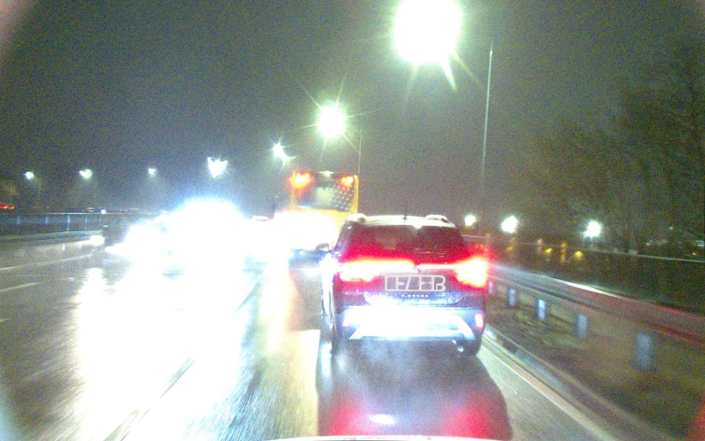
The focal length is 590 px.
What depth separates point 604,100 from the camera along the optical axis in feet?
64.1

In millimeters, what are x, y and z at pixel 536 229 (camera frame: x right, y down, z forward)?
(7172, 472, 23867)

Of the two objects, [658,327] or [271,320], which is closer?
[658,327]

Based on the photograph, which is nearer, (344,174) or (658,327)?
(658,327)

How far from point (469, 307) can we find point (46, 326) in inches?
226

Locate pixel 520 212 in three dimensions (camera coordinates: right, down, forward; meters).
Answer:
(6.42, -0.18, 23.53)

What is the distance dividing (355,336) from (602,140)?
18.0 metres

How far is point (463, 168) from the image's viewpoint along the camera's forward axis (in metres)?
5.85

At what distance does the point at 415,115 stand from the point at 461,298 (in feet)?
5.77

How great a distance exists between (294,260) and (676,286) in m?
13.3

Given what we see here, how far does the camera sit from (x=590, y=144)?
66.7 feet

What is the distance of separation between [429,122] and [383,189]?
77cm

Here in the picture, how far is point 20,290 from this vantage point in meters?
11.5

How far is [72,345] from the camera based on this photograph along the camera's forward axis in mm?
6877

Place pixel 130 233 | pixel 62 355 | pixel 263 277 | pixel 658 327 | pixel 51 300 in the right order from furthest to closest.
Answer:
pixel 130 233 > pixel 263 277 > pixel 51 300 > pixel 62 355 > pixel 658 327

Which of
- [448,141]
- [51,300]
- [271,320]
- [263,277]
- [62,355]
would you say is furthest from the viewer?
[263,277]

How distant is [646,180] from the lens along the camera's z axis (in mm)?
18941

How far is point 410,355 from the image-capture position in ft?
16.7

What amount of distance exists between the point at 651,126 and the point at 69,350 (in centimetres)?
1759

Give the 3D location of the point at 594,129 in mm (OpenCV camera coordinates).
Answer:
(8081, -2847, 20252)

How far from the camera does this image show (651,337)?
221 inches

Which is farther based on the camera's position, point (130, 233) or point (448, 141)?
point (130, 233)

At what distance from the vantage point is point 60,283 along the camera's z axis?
40.5 ft
